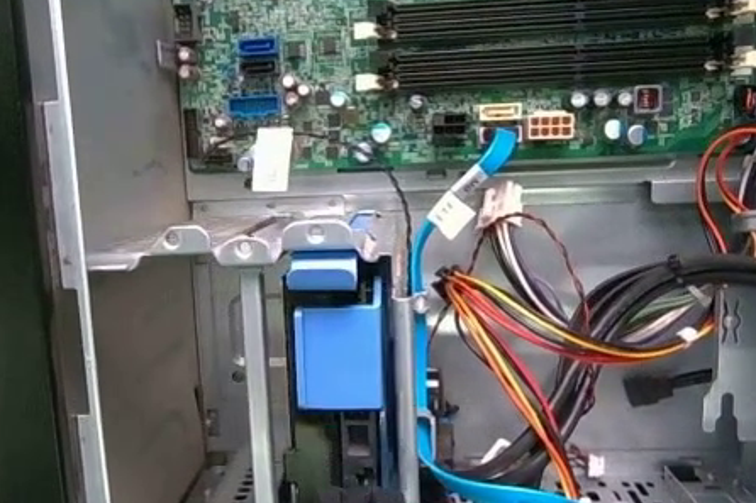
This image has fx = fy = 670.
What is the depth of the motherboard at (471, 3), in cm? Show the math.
Physical size ≈ 23.3 cm
Edges: (175, 7), (754, 1)
Size in pixels = √((754 − 175)² + (7 − 1)²) = 579 px
Depth = focal length × physical size ÷ size in pixels = 670 × 23.3 ÷ 579 = 27.0 cm
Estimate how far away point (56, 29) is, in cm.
15.3
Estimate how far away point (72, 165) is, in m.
0.157
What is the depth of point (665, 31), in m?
0.275
